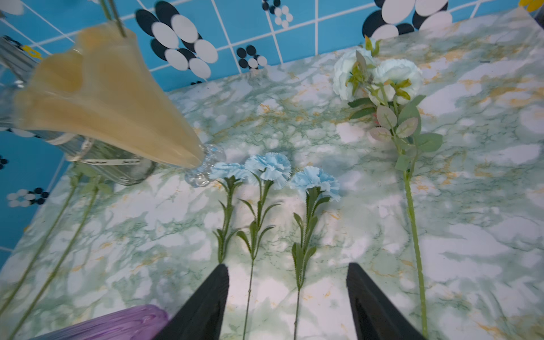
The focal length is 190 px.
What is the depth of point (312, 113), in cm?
36.2
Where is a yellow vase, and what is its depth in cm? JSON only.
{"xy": [103, 97], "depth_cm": 19.5}
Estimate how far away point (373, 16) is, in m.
0.381
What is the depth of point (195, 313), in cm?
6.2
